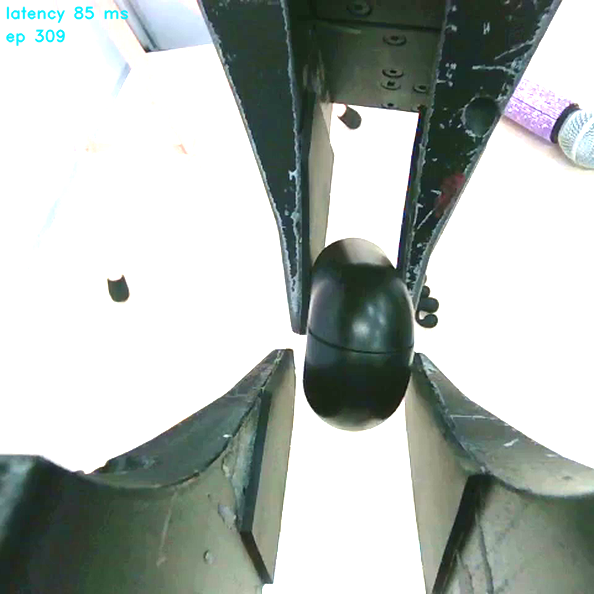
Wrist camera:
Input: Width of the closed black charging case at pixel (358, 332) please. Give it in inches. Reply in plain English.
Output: The closed black charging case at pixel (358, 332) is roughly 0.9 inches across.
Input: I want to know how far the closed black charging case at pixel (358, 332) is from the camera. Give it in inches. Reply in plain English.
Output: The closed black charging case at pixel (358, 332) sits 4.4 inches from the camera.
